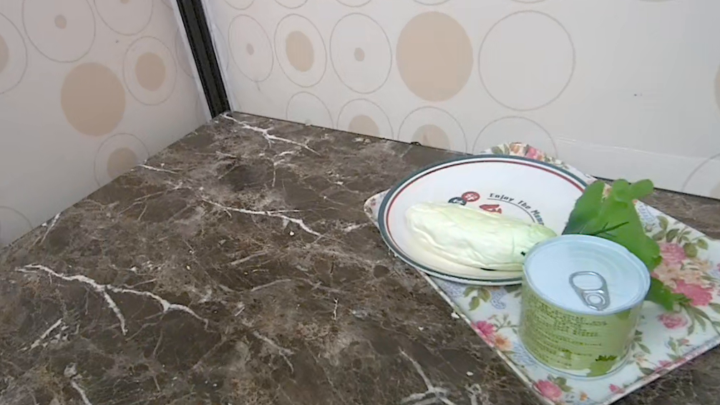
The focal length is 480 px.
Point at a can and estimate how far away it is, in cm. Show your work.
Pixel: (585, 283)
Edges: (561, 371), (595, 237)
Span in the image = √((595 − 561)² + (371 − 237)²) = 138 px
Real span ≈ 9.2 cm
Depth = focal length × real span ÷ span in the image = 480 × 9.2 ÷ 138 = 32.0 cm
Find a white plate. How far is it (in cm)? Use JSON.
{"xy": [518, 187], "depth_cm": 49.8}
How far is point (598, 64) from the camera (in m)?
0.495
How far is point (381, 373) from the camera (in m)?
0.377
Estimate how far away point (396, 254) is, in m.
0.480
